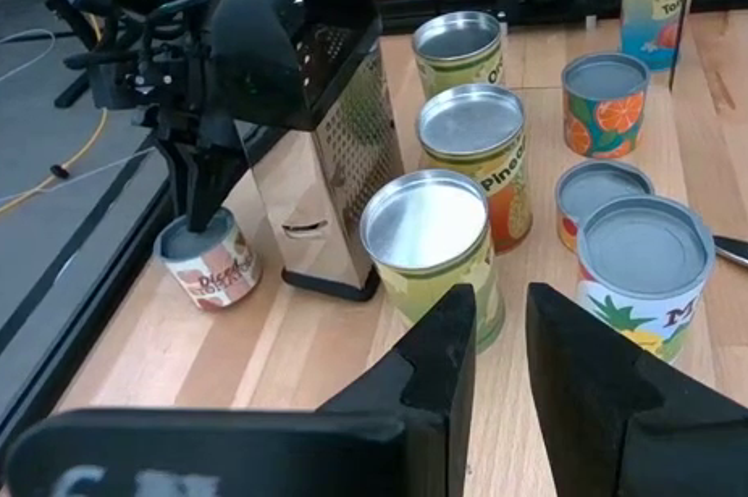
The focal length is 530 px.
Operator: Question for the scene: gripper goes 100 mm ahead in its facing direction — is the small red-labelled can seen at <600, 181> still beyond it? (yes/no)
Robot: yes
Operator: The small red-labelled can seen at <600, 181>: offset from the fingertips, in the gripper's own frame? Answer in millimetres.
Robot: 95 mm to the right / 49 mm down / 254 mm forward.
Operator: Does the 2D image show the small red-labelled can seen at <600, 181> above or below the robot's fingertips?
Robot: Above.
